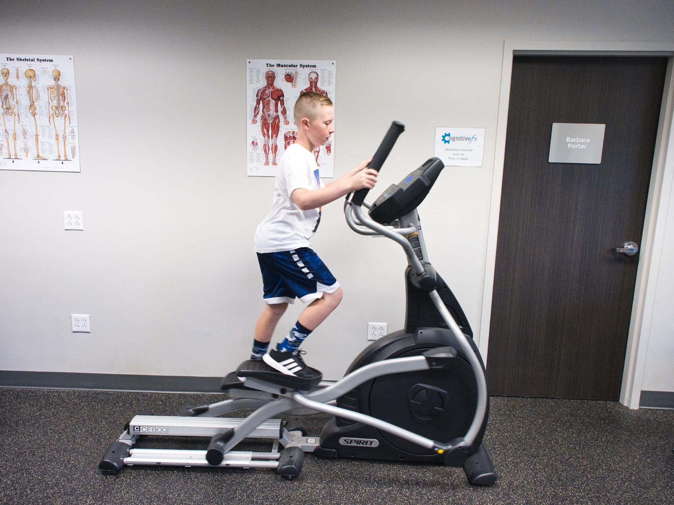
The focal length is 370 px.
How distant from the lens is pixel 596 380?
222 centimetres

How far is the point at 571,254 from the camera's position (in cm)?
213

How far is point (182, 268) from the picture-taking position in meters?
2.06

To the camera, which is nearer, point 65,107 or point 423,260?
point 423,260

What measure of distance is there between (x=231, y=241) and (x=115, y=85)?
102cm

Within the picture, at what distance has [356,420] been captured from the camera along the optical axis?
1461 millimetres

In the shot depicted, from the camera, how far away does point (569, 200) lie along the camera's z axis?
2.09 metres

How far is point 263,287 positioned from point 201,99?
105 centimetres

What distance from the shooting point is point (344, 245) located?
206 centimetres

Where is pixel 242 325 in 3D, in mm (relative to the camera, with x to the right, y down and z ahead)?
(-545, 422, 2113)

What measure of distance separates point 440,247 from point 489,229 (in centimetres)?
28

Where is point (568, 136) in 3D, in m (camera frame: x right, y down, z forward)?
(1.24, -0.62, 2.04)

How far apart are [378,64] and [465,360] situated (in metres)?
1.50

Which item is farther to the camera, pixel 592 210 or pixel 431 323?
pixel 592 210

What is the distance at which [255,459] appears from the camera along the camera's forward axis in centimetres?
155

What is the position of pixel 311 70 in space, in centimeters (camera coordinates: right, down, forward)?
(-13, -94, 192)

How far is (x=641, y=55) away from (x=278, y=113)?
6.17 feet

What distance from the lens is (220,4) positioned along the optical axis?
1.87 metres

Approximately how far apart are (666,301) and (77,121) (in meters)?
3.34

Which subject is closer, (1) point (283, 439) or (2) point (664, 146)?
(1) point (283, 439)

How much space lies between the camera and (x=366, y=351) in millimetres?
1586
